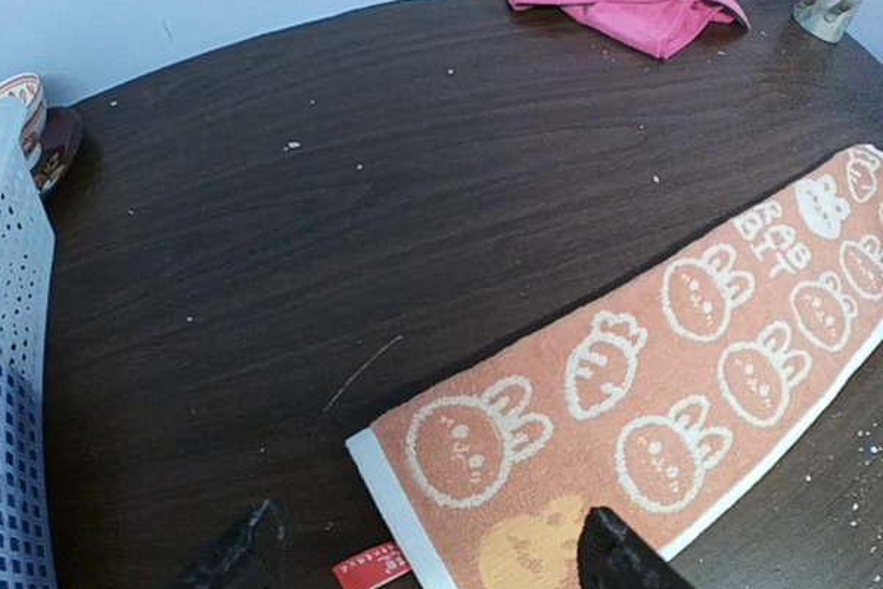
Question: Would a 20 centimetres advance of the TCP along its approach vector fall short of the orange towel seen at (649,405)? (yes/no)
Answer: no

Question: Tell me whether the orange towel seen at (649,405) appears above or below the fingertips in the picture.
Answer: In the picture, the orange towel seen at (649,405) is above the fingertips.

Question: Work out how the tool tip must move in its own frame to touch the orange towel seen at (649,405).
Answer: It's 4.3 inches to the right, 2.5 inches down and 4.6 inches forward in the gripper's frame.

